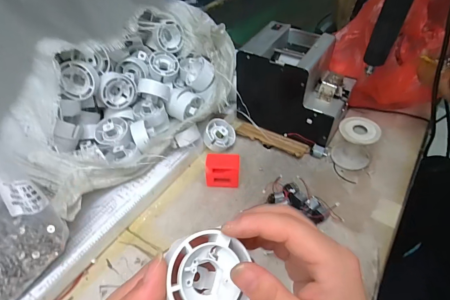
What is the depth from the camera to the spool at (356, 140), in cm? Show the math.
Opposite edges: (364, 117), (347, 170)
Actual size across the line of sight ≈ 9.2 cm
Size in the image = √((364 − 347)² + (170 − 117)²) = 56 px
Focal length ≈ 290 px
Distance = focal length × actual size / size in the image = 290 × 9.2 / 56 = 47.6 cm
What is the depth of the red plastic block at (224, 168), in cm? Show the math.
Opposite edges: (222, 153), (222, 187)
Actual size across the line of sight ≈ 5.4 cm
Size in the image = 187 − 153 = 34 px
Distance = focal length × actual size / size in the image = 290 × 5.4 / 34 = 46.1 cm
